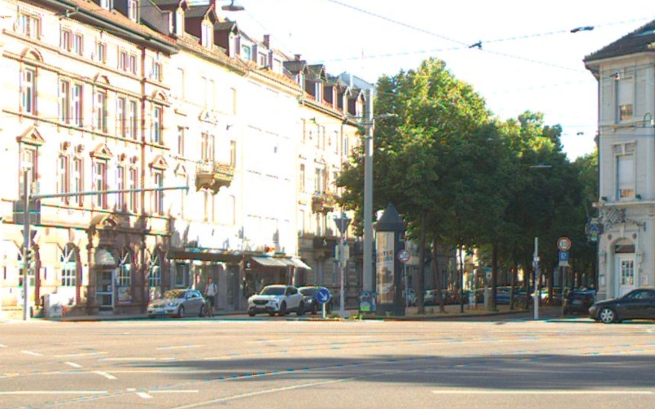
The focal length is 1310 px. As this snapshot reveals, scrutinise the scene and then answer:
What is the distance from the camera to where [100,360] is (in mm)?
22628

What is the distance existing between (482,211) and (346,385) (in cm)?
5294

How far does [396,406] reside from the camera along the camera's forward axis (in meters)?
14.7

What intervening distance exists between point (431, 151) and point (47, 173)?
1938cm

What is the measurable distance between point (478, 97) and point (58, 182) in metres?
22.3

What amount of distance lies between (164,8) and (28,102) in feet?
59.0

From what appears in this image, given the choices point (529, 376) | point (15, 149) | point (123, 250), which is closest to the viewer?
point (529, 376)

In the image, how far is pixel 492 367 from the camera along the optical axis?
20522mm

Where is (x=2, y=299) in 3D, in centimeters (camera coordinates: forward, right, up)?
(5936, -1454, -409)

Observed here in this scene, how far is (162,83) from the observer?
76313mm

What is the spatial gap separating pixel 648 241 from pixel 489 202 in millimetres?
13419

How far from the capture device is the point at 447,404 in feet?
49.2

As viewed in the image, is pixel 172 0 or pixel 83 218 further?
pixel 172 0

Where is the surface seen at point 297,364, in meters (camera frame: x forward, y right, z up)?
(21.05, -0.48, -2.46)

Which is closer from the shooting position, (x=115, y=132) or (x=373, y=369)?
(x=373, y=369)

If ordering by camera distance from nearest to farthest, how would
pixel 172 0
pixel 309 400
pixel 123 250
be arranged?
pixel 309 400 < pixel 123 250 < pixel 172 0

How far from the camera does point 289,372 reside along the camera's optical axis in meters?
19.5

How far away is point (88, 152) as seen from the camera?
6809cm

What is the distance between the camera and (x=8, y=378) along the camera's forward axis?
18222mm

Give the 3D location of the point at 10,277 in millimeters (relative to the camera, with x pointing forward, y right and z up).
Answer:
(60258, -14371, -3202)

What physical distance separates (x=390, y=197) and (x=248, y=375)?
52.6 meters

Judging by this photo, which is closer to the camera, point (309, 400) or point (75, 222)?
point (309, 400)

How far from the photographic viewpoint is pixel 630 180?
58.5m
